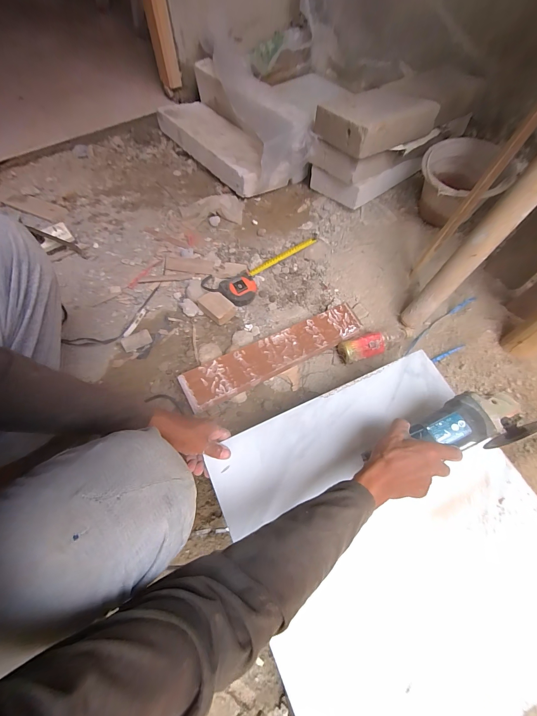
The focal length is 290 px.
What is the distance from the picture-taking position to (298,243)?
882 millimetres

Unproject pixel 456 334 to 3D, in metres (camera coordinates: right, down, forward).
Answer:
(0.492, -0.061, 0.755)

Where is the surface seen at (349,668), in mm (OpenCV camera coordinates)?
(117, 452, 419)

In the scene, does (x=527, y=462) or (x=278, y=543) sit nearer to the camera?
(x=278, y=543)

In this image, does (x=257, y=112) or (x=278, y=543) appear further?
(x=257, y=112)

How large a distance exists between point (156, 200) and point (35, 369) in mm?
888

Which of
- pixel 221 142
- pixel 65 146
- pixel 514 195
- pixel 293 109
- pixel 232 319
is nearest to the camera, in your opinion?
pixel 514 195

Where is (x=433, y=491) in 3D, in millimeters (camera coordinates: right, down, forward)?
(294, 237, 512)

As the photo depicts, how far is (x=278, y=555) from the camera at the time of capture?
29.0cm

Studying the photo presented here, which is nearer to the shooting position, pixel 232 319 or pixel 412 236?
pixel 232 319

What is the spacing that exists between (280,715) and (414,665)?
0.208m

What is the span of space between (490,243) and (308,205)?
0.598 metres

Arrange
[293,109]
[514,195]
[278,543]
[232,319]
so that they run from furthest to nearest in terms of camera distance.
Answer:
[293,109]
[232,319]
[514,195]
[278,543]

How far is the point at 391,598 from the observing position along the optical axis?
0.457 metres

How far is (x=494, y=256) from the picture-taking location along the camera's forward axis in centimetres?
80.9

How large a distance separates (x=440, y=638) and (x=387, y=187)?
3.874 ft

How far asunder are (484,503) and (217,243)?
0.922 metres

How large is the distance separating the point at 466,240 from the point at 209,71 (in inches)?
47.19

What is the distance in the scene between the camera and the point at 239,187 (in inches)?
37.42

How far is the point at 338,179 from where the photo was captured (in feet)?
3.046

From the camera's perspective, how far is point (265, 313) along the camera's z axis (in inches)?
31.51

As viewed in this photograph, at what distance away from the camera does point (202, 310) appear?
75.3 centimetres

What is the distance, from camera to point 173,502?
25.2cm
